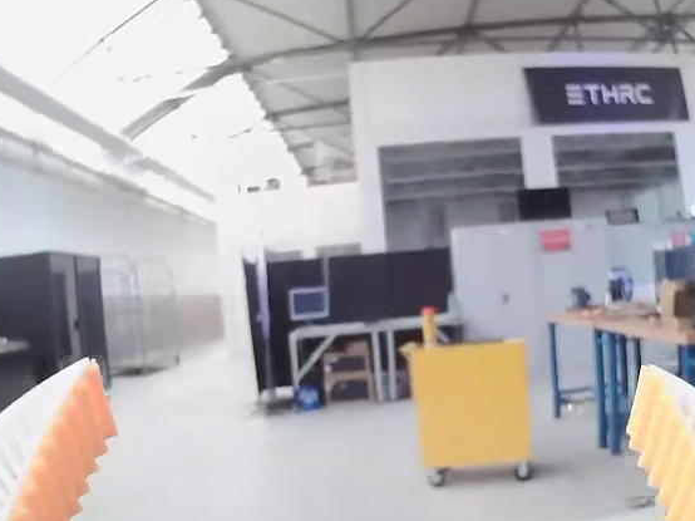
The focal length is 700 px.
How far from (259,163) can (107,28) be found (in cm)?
362.1

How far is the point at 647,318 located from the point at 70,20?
4.621m

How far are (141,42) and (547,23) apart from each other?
141.13 inches

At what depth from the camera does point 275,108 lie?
782.1 centimetres

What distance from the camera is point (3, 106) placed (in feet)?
17.426

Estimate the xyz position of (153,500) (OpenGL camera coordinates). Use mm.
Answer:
(-1071, -1302, -3442)

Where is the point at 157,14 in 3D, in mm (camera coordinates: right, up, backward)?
(-1518, 1940, -4960)

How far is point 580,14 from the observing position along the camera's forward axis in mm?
5436

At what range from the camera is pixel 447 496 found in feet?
10.900

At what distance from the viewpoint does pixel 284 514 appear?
3207mm

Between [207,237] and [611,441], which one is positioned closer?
[611,441]

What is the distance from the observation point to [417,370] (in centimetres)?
359.7

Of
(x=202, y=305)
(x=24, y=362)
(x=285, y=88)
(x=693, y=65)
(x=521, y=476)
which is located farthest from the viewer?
(x=202, y=305)

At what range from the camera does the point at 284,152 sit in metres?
8.533

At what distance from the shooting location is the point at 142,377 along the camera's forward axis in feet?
24.621

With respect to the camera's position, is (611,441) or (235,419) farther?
(235,419)

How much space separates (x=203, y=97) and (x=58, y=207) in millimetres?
1921

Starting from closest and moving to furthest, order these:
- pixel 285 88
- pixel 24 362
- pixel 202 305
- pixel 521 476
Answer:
pixel 521 476 → pixel 24 362 → pixel 285 88 → pixel 202 305

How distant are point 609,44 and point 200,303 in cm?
559.4

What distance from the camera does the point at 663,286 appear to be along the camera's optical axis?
308.6 centimetres

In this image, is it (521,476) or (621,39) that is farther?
(621,39)

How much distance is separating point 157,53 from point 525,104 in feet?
11.164

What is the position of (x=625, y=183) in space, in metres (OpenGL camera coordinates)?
(2.618, 0.731, -6.076)
